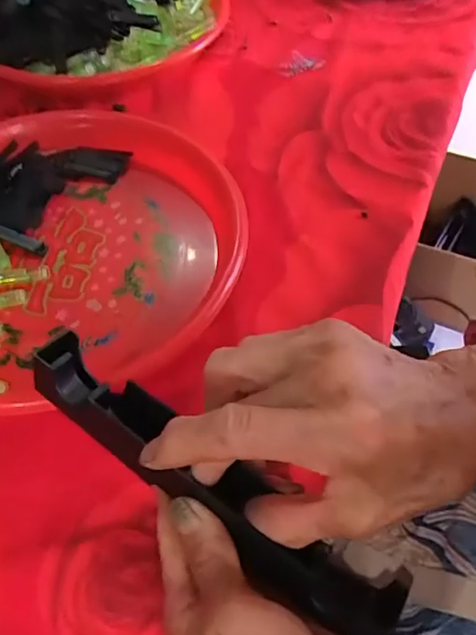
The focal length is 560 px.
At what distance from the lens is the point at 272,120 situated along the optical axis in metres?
0.470

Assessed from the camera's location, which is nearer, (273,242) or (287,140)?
(273,242)

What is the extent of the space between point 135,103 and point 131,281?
0.624ft

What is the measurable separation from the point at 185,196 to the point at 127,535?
0.793ft

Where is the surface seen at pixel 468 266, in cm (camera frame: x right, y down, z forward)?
(34.1, -7.5, 82.7)

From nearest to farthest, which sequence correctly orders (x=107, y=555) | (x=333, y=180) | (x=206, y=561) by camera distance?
(x=206, y=561), (x=107, y=555), (x=333, y=180)

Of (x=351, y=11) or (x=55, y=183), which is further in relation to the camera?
(x=351, y=11)

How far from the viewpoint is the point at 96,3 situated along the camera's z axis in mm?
471

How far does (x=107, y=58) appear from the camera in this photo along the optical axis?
1.549ft

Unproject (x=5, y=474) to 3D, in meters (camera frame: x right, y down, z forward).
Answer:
(-0.125, 0.084, 0.302)

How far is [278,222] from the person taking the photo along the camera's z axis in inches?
15.74

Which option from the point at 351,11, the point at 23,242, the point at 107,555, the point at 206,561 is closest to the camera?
the point at 206,561

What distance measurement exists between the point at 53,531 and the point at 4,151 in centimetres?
28.1

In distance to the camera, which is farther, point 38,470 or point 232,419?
point 38,470

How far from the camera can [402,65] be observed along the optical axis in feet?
1.713

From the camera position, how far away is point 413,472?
211 millimetres

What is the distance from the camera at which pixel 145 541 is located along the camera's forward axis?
28.5 centimetres

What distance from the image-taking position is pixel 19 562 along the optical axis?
28.3 centimetres

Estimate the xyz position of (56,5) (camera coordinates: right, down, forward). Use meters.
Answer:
(-0.149, -0.257, 0.466)

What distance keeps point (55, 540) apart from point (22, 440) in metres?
0.056

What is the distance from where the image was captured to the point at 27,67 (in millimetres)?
474

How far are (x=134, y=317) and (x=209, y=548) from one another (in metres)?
0.169
